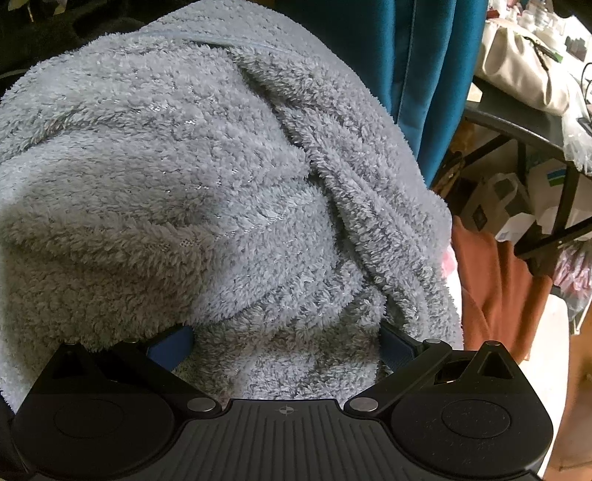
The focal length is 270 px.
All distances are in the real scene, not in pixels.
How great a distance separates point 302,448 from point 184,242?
3.19 inches

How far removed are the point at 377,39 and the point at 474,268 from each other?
0.33m

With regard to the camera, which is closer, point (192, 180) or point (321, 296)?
point (192, 180)

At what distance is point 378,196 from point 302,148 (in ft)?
0.16

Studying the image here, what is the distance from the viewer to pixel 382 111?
0.15 m

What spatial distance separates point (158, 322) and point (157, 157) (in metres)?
0.07

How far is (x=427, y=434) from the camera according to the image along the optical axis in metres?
0.04

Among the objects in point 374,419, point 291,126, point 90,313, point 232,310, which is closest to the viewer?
point 374,419

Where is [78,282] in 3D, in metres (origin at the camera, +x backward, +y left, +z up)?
(-0.083, 0.077, -0.010)

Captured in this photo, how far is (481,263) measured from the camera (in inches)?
13.81

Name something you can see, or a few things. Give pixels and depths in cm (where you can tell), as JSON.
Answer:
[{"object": "grey fleece", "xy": [207, 178], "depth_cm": 10.6}, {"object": "dark table", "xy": [518, 122]}, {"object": "rust-coloured cloth", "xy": [492, 289], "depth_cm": 33.0}]

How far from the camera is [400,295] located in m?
0.14

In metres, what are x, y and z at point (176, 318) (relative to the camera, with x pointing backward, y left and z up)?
(-0.109, 0.045, -0.027)

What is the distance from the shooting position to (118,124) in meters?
0.09

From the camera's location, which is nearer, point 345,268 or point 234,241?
point 234,241

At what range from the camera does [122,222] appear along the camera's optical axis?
8.9cm

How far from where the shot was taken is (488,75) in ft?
0.85

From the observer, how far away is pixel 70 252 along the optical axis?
80mm
